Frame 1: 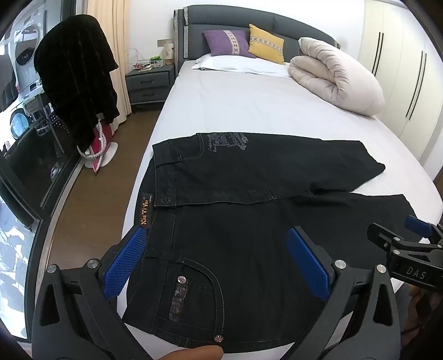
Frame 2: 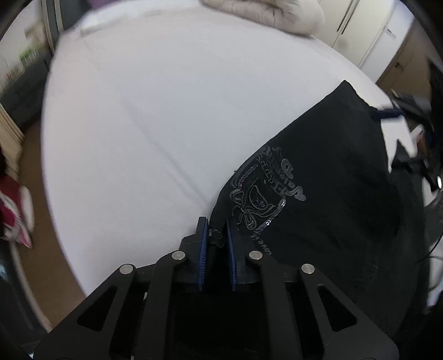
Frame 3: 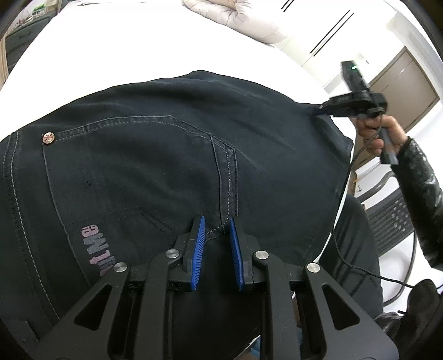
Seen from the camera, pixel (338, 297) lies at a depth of 4.3 cm.
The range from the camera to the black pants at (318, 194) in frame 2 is 16.6 cm.
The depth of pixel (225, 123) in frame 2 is 19.5 cm.
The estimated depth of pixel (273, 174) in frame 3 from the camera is 15.8 cm.
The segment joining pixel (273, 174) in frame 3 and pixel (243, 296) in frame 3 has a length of 11.1 cm.
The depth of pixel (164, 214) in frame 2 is 14.3 cm.
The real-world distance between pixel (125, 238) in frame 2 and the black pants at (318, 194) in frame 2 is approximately 20.3 cm.
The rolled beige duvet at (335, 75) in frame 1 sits 71.3 cm from the camera.
